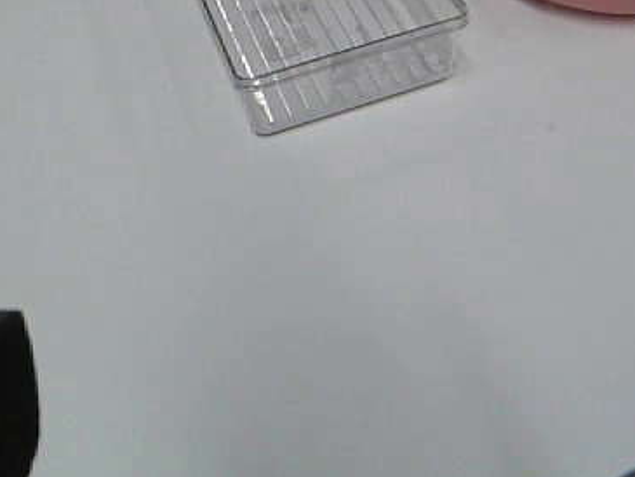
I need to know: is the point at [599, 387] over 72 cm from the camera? No
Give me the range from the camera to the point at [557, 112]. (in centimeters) Looks like 47.1 cm.
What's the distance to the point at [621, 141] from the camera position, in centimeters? 45.6 cm or so.
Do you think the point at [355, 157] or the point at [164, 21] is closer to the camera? The point at [355, 157], I think.
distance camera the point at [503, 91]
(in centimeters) Estimated at 48.3 cm.
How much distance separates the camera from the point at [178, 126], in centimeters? Somewhere near 48.4 cm.
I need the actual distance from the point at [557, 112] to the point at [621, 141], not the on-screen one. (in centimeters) About 3.8 cm apart.
